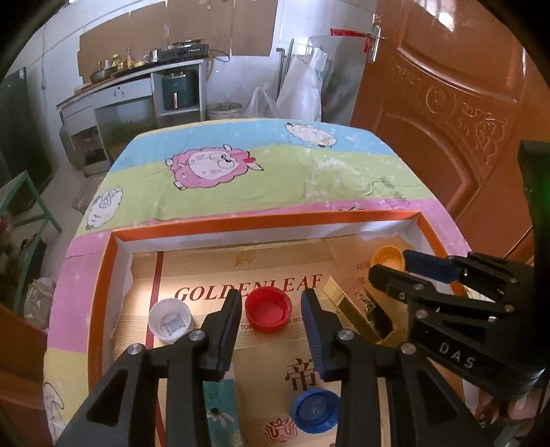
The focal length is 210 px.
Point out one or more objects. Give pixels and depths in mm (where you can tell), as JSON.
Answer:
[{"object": "wooden door", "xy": [447, 103]}, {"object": "sheep-print cloth", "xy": [241, 165], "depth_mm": 260}, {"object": "gold box", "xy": [358, 316], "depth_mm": 129}, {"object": "orange-rimmed cardboard tray", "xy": [261, 220], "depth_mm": 160}, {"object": "red cap", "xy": [269, 313], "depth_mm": 136}, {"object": "white cap", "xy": [171, 320], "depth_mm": 117}]

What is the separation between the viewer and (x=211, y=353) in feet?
0.233

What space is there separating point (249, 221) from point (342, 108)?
1398mm

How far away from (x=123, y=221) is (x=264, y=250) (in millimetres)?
157

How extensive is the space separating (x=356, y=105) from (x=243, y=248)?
924mm

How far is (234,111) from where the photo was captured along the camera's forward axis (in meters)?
1.342

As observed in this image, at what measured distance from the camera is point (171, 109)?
1162mm

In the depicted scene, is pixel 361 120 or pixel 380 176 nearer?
pixel 380 176

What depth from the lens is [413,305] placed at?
0.297ft

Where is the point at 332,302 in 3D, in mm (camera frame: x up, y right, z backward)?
(-46, 44, -149)

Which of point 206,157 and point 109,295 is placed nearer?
point 109,295

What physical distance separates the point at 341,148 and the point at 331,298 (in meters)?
0.279

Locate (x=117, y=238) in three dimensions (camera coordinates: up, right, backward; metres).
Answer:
(0.002, -0.129, -0.139)

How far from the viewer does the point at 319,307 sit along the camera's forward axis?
0.324 ft

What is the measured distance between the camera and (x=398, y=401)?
0.046 meters

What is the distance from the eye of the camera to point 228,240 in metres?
0.169

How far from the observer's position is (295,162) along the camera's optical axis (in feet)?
0.900

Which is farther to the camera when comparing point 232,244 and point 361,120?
point 361,120
